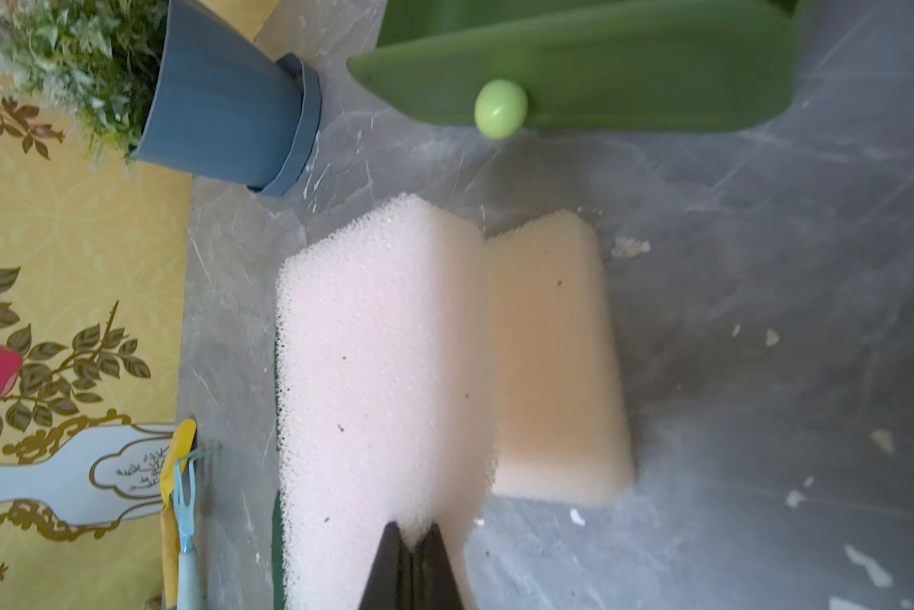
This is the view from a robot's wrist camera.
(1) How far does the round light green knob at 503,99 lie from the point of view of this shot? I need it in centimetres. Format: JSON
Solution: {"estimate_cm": 16.4}
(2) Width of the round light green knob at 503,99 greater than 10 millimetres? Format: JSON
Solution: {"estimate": true}
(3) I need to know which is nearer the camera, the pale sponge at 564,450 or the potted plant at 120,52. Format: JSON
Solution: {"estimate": "pale sponge"}
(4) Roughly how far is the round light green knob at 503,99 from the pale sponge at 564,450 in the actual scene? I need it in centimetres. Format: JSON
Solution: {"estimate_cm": 13.9}
